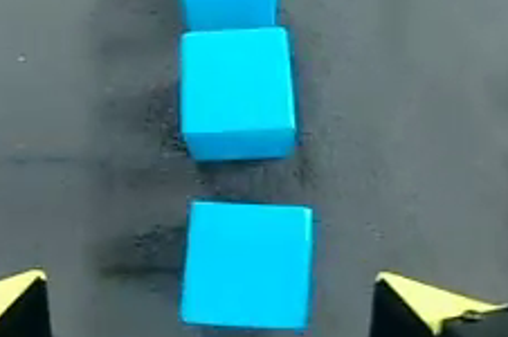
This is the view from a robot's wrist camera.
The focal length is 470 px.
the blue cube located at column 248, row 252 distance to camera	4 inches
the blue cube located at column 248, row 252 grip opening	1 inch
